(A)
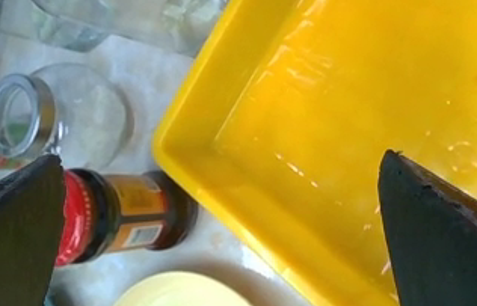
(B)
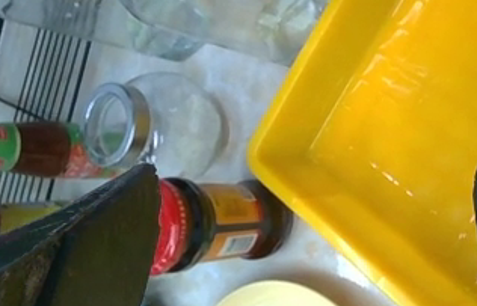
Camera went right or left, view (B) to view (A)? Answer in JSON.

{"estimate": "right"}

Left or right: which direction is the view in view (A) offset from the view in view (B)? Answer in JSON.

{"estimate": "right"}

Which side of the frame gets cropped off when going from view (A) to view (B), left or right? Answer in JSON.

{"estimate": "right"}

